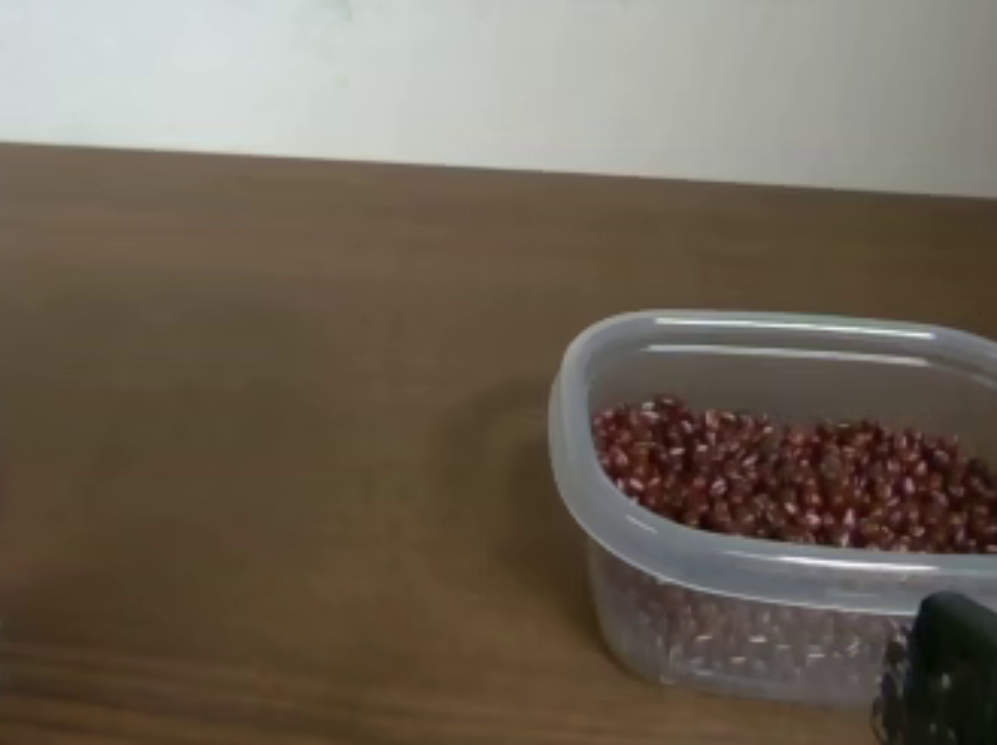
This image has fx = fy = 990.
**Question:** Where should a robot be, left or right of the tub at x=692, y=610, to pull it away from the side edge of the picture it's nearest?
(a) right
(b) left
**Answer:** b

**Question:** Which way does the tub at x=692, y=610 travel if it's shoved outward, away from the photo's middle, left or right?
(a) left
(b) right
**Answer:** b

